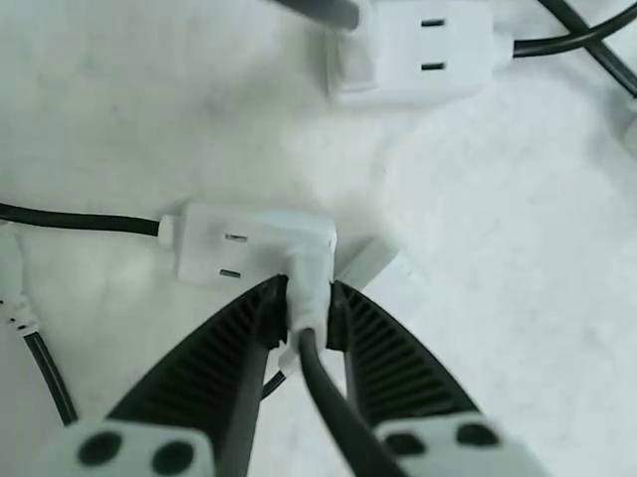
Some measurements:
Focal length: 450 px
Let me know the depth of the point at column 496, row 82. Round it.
around 15 centimeters
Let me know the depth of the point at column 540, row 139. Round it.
around 16 centimeters
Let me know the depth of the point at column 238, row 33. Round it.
around 15 centimeters
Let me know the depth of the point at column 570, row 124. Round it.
around 16 centimeters
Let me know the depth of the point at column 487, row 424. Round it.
around 8 centimeters
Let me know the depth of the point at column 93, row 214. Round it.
around 16 centimeters
